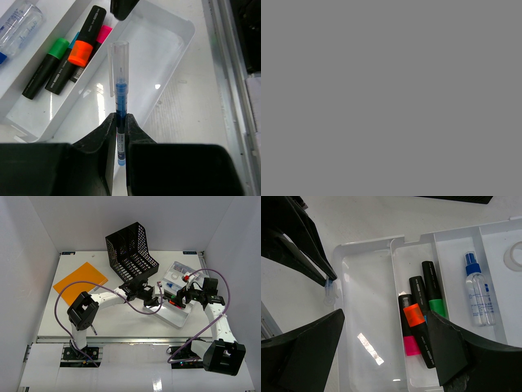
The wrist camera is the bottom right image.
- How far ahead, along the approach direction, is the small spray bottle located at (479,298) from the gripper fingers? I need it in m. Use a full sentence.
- Along the tool axis, the small spray bottle located at (479,298) sits beyond the tool tip by 0.08 metres.
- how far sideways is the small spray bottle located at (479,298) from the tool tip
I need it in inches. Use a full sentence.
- The TCP must translate sideways to align with the small spray bottle located at (479,298), by 6 inches to the right.
